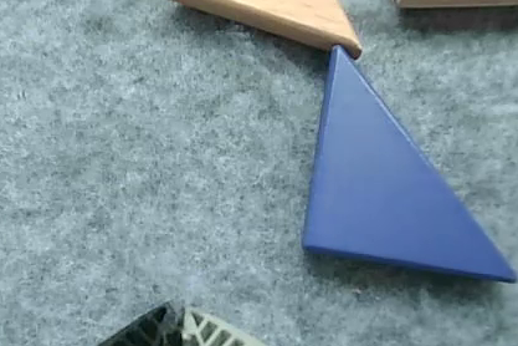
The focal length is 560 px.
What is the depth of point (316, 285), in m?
0.13
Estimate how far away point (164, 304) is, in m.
0.13
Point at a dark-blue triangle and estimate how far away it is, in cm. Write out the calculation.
Pixel: (381, 205)
Endpoints: (314, 250), (427, 161)
Size in pixels = sqrt((427 - 314)^2 + (250 - 161)^2) = 144 px
True size ≈ 3.1 cm
Distance = focal length * true size / size in pixels = 560 * 3.1 / 144 = 12.1 cm
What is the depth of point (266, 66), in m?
0.14
